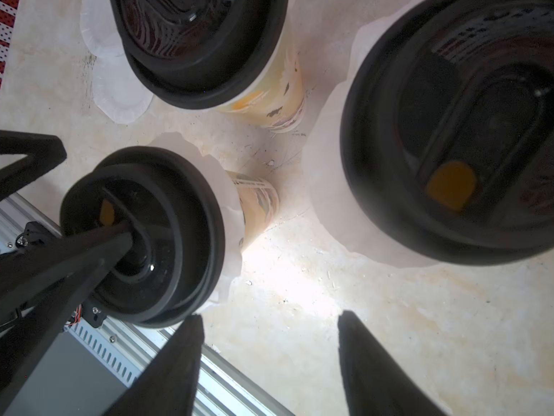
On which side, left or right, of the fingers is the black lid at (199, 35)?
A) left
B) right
A) left
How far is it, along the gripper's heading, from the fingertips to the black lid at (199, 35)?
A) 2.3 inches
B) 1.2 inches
A) 2.3 inches
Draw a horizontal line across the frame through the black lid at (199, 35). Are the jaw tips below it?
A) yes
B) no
A) yes
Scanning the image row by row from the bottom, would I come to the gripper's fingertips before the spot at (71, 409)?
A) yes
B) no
B) no
